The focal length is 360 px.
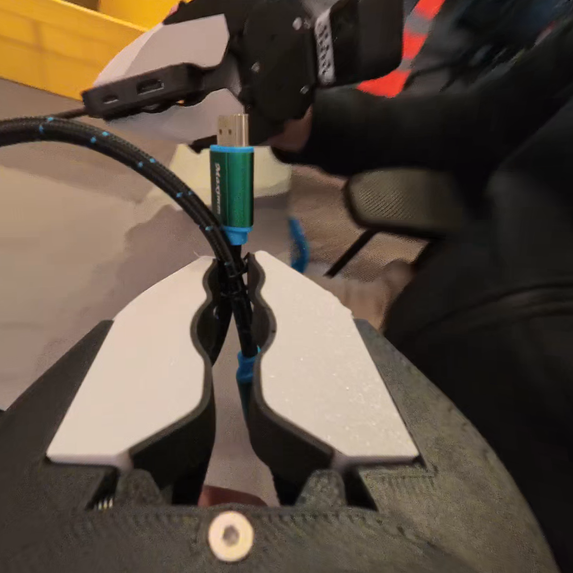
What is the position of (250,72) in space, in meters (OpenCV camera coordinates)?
(-0.027, -0.144, 0.240)

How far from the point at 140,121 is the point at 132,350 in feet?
0.612

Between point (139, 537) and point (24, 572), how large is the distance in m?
0.014

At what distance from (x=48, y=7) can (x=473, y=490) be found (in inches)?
17.25

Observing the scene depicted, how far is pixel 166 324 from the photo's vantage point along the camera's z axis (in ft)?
0.290

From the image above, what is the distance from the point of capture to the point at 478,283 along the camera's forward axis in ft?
0.960

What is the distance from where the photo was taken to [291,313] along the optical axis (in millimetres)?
97

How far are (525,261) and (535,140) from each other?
0.349ft

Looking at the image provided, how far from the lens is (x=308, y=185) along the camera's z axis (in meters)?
1.596

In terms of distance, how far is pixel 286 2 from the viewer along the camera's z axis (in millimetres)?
240

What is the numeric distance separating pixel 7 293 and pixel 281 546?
0.974 feet

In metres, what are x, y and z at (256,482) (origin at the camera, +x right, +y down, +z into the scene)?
(-0.025, 0.141, 0.256)

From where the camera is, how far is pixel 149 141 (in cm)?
38.5

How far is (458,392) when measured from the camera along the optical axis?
27.6 cm

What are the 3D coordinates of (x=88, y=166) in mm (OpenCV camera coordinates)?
(-203, -121, 337)

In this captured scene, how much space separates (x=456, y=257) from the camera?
326 millimetres

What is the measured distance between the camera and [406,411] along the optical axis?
7.5 centimetres
